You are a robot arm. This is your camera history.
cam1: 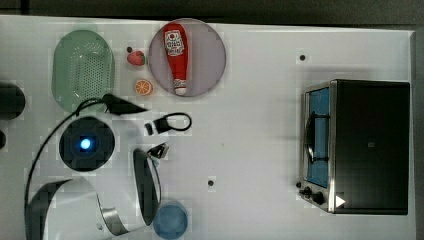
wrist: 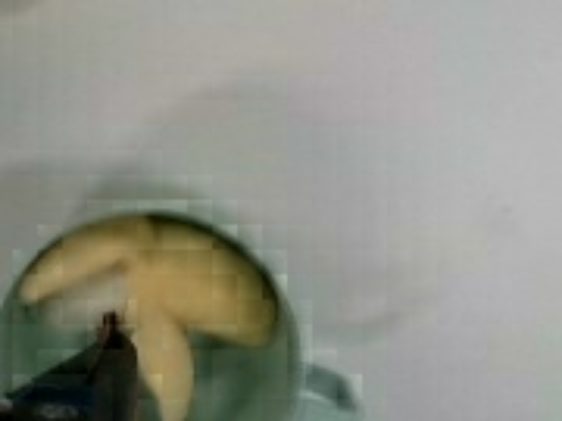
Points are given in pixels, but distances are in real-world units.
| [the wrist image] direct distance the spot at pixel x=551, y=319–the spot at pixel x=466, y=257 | 4.4 centimetres |
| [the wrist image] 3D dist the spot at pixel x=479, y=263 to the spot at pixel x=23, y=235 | 19.3 centimetres |
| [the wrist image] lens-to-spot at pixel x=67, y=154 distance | 39.8 centimetres |
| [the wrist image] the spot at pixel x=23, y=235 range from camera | 39.7 centimetres |
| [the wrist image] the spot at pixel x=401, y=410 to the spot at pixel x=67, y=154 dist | 17.7 centimetres |
